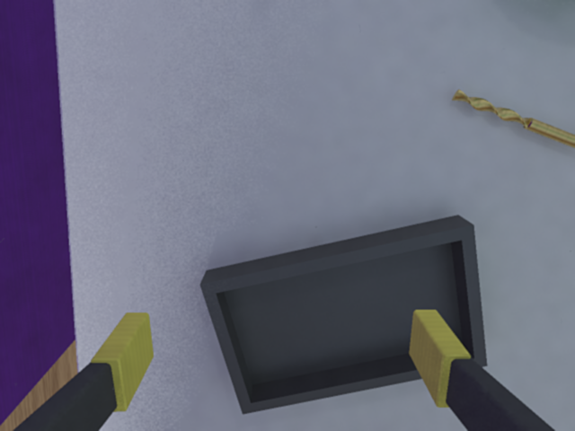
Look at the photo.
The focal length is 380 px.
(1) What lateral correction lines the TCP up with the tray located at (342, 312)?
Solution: Right: 3.8 cm.
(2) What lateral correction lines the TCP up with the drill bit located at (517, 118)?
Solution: Right: 12.7 cm.
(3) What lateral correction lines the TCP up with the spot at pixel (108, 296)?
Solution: Left: 10.9 cm.
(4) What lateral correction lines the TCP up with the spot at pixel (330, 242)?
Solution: Right: 2.9 cm.
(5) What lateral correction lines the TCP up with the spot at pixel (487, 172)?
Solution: Right: 11.8 cm.
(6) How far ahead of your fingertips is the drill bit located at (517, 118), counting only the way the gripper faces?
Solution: 8.6 cm.
